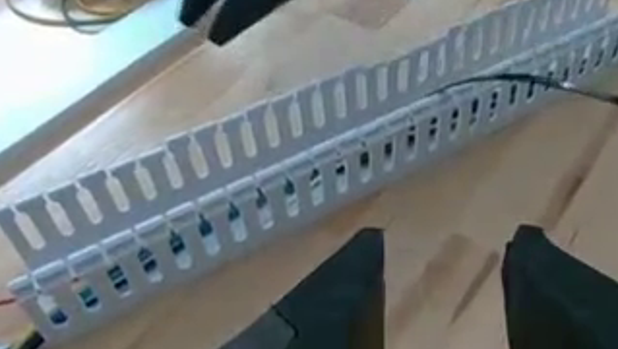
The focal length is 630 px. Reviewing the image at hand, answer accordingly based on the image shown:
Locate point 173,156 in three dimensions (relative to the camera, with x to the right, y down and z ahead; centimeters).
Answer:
(-6.3, -0.9, 30.8)

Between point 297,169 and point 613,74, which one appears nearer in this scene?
point 297,169

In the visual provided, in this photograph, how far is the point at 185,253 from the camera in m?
0.314

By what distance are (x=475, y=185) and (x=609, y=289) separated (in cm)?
26.5

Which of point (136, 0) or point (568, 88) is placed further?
point (136, 0)

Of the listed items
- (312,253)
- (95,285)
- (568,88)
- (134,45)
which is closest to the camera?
(95,285)

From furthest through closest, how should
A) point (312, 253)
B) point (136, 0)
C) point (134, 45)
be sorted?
point (136, 0) > point (134, 45) > point (312, 253)

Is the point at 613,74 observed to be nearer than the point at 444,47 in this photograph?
No

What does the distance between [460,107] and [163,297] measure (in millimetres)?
182

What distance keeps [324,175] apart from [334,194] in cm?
1.5

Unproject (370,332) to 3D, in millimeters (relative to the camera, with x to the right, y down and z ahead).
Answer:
(8, 21, 82)

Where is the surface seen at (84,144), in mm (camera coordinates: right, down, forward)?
(-134, -19, 395)

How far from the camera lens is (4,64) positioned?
1.511ft

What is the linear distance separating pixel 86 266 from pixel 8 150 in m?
0.147

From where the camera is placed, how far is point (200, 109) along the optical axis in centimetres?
40.5

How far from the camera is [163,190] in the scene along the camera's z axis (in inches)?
12.33

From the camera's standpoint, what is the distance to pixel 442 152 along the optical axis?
0.352 meters

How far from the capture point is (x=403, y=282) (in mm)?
301

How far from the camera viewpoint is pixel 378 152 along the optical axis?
32.9 centimetres

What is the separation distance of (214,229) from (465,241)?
0.409 feet

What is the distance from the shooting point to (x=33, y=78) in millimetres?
446

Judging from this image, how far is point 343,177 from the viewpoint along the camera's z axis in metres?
0.331

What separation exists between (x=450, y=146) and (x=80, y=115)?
0.234 meters
